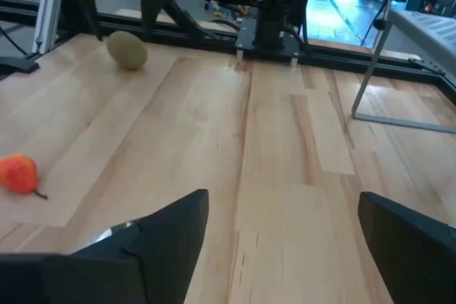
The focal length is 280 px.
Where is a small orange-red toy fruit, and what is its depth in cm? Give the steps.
Location: (16, 177)
Edge pixels: (18, 192), (27, 156)
Size in pixels = √((27 - 18)² + (192 - 156)²) = 37 px
Actual size ≈ 3.2 cm
Distance = focal length · actual size / size in pixels = 280 · 3.2 / 37 = 24.2 cm
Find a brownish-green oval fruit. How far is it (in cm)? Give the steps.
Location: (127, 50)
Edge pixels: (115, 61), (138, 38)
Size in pixels = √((138 - 115)² + (61 - 38)²) = 33 px
Actual size ≈ 4.9 cm
Distance = focal length · actual size / size in pixels = 280 · 4.9 / 33 = 41.6 cm
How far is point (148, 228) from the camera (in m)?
0.071
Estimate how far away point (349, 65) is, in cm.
55.6
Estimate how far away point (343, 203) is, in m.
0.289
